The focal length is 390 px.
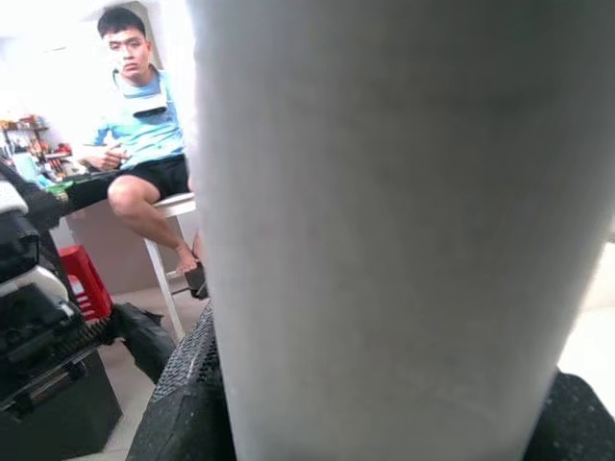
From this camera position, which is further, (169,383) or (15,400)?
(15,400)

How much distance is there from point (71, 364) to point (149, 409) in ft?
0.528

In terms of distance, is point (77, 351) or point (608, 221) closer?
point (608, 221)

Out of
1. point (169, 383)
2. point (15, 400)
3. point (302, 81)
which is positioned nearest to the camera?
point (302, 81)

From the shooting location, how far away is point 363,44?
0.129 ft

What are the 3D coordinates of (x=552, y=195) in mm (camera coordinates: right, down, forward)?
(28, -3, 44)

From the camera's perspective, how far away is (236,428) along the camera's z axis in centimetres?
6.2

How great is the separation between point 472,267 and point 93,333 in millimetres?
207

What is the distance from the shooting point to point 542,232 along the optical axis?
0.151 feet

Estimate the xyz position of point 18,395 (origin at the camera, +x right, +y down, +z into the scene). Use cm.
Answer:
(-12.8, 7.6, 17.5)

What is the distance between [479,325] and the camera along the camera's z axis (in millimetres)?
50

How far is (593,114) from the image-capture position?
1.63 inches

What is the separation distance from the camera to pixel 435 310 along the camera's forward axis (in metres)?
0.049

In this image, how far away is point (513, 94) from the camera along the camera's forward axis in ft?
0.131

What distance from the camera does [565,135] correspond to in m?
0.042

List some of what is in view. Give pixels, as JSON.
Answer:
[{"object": "person", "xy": [144, 144]}]
